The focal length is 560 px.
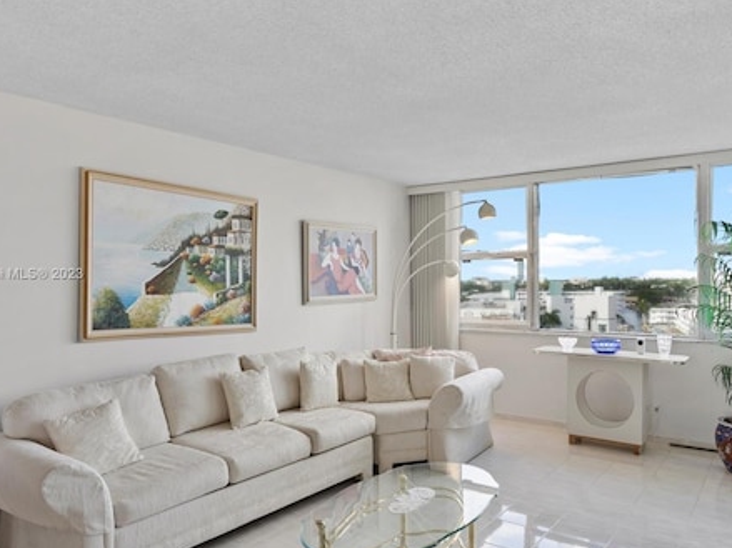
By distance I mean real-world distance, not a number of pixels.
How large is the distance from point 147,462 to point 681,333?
4239 mm

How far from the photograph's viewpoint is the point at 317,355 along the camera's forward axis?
4.50 m

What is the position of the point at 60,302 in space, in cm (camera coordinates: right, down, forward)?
(-177, 17, 339)

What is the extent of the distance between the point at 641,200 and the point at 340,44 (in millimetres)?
3602

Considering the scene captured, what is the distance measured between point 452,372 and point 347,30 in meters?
2.98

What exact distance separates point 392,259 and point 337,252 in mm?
915

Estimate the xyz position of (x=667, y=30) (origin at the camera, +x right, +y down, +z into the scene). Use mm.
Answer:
(1235, -995, 2213)

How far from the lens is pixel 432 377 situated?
444 centimetres

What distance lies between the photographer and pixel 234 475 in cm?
307

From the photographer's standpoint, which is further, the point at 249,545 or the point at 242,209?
the point at 242,209

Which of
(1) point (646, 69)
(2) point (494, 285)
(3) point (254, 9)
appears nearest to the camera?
(3) point (254, 9)

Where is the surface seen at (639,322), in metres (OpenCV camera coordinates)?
(2.48, 0.44, 4.92)

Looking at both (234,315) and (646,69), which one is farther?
(234,315)

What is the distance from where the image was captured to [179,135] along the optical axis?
13.1ft

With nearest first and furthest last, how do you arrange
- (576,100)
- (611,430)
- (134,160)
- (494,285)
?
(576,100)
(134,160)
(611,430)
(494,285)

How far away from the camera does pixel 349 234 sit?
17.5 feet

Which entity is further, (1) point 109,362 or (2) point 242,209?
(2) point 242,209

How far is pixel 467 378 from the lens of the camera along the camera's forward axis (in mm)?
4282

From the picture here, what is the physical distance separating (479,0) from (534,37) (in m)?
0.42

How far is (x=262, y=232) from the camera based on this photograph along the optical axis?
455 centimetres

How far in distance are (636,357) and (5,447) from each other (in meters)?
4.11

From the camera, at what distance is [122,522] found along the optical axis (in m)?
2.60

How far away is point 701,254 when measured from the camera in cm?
454
